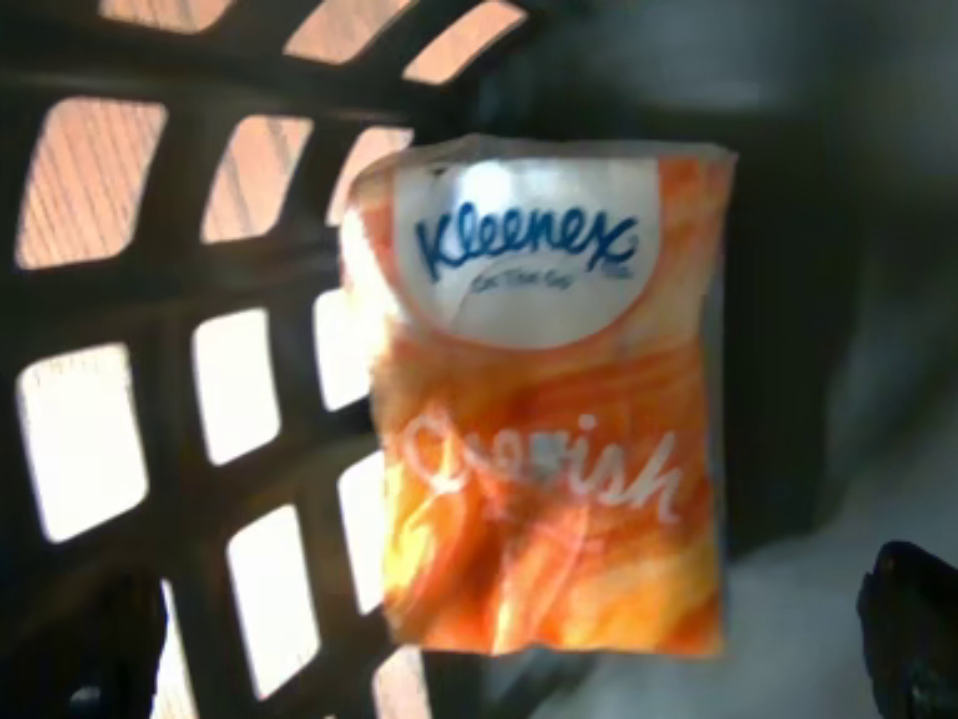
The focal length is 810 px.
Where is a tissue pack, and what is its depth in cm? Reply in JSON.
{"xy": [550, 395], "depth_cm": 10.8}
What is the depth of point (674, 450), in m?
0.11
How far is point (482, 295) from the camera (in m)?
0.11
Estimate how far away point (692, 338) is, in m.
0.10
